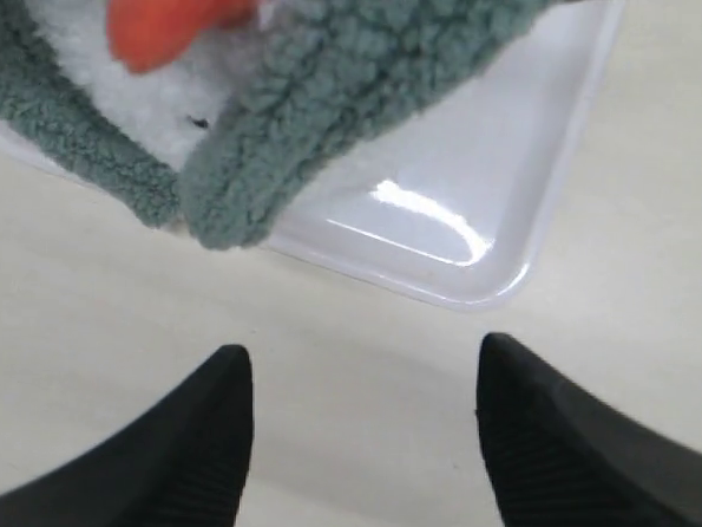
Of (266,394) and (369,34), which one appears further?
(266,394)

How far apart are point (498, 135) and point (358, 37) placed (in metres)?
0.18

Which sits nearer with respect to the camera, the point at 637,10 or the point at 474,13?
the point at 474,13

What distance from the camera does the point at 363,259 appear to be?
0.877 ft

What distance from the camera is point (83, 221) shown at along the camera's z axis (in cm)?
26.4

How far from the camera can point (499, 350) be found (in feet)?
0.35

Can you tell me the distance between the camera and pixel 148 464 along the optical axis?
0.07 metres

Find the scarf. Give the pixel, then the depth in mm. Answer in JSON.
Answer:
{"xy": [354, 91], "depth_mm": 110}

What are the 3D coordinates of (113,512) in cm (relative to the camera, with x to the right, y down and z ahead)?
(-2.4, 2.5, 6.1)

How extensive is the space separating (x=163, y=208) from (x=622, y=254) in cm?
20.5

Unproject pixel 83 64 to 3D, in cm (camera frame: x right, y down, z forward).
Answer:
(-8.2, -6.1, 17.6)

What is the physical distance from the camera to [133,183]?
21.9 centimetres

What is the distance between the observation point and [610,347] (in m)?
0.27

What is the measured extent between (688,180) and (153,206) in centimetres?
23.8

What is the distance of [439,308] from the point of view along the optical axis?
10.66 inches

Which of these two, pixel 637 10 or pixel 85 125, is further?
pixel 637 10

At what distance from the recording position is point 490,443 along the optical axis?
0.11 meters
